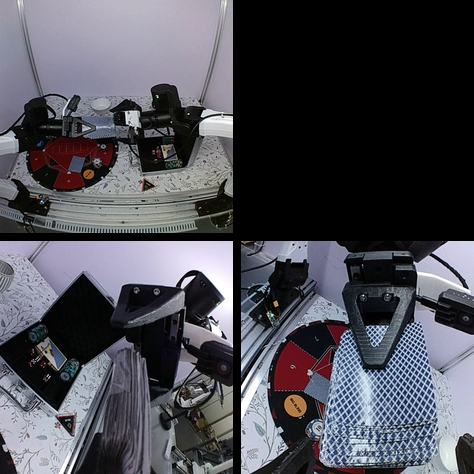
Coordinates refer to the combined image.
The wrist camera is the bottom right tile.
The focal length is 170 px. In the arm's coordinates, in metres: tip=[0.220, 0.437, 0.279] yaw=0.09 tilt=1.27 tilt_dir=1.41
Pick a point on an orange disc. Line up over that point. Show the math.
Orange disc: pixel (296, 407)
Going straight down, the gripper lands at: (385, 447)
Gap right in the image ≈ -0.027 m
Gap up in the image ≈ 0.117 m
Image right, in the arm's axes = (cos(yaw), sin(yaw)) = (cos(0.09), sin(0.09)) = (0.996, 0.090)
Image up, in the arm's axes = (-sin(yaw), cos(yaw)) = (-0.090, 0.996)
Move = gap right * image right + gap up * image up = -0.027 * (0.996, 0.090) + 0.117 * (-0.090, 0.996) = (-0.037, 0.114) m
Target = tip + move = (0.220, 0.437) + (-0.037, 0.114) = (0.183, 0.551) m
Length of the move = sqrt((-0.037)^2 + 0.114^2) = 0.120 m
Lined up before the move (within 0.02 m)? 0.120 >= 0.02, so no
